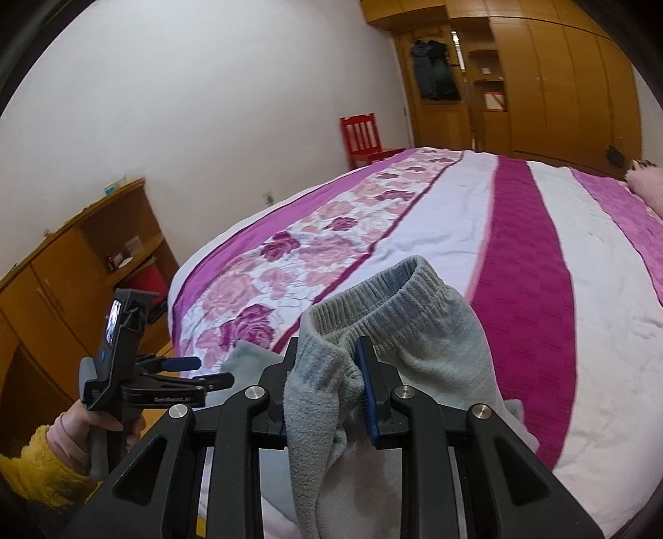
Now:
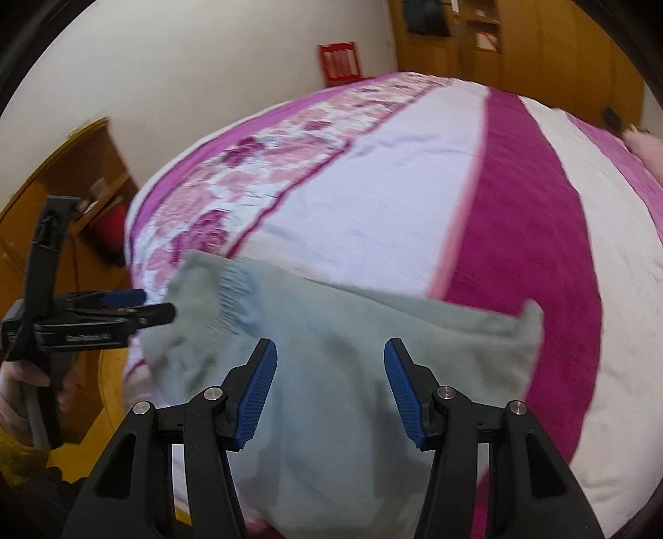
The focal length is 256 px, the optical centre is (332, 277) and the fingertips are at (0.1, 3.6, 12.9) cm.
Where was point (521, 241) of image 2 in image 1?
[508, 336]
